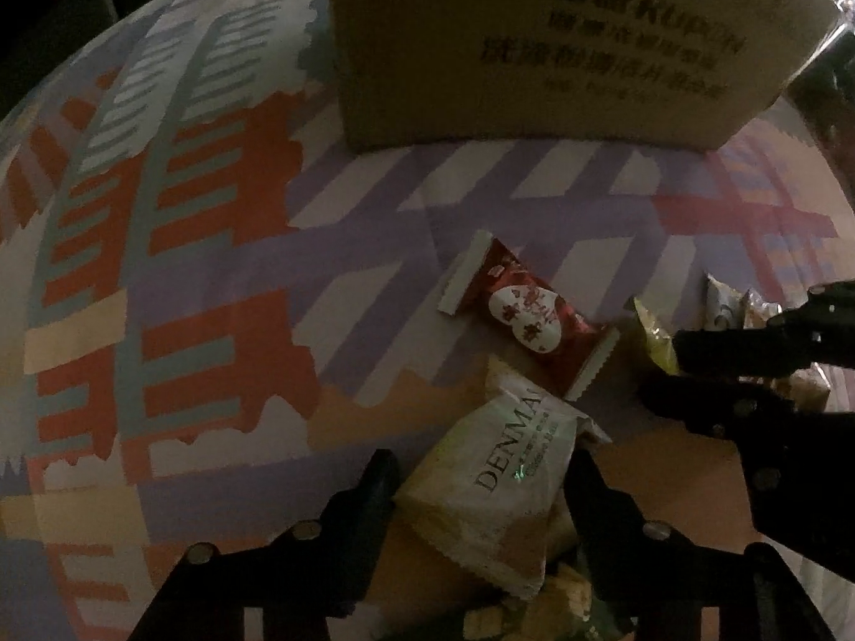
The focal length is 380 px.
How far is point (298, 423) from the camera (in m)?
0.121
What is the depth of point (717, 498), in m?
0.145
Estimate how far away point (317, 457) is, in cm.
12.1
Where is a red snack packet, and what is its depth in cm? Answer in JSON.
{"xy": [490, 280], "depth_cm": 12.9}
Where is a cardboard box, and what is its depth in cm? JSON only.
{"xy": [632, 52], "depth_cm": 10.9}
